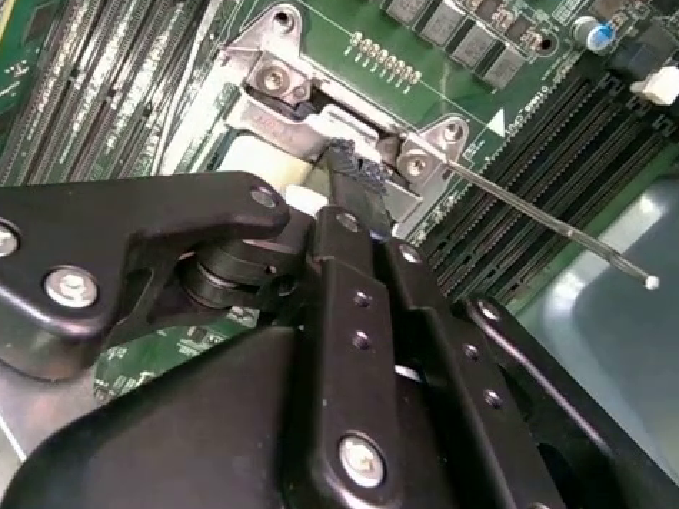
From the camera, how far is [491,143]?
164mm

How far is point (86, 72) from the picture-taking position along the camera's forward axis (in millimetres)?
140

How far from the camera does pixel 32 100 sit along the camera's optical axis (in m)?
0.142

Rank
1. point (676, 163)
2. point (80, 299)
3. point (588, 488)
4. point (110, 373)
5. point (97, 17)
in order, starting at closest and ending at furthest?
point (80, 299)
point (588, 488)
point (97, 17)
point (676, 163)
point (110, 373)

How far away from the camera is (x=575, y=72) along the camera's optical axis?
15.3cm

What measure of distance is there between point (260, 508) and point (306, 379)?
1.8cm

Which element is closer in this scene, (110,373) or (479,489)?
(479,489)

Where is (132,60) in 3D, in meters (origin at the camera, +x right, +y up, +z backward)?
(-0.053, 0.050, -0.140)

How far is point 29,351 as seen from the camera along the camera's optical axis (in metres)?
0.064

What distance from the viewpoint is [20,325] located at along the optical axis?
0.062 meters

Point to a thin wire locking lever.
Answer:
[558, 229]

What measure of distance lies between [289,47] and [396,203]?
53 millimetres

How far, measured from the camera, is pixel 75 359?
67 mm

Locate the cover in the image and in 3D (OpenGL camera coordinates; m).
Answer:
(309, 130), at (-0.008, 0.033, -0.150)

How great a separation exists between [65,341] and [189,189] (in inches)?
1.72

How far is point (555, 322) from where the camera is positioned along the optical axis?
189 mm

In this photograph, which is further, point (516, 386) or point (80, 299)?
point (516, 386)

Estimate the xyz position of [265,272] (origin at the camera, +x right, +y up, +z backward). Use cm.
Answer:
(-1.5, -0.3, -11.1)

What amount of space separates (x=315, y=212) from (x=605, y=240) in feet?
0.337
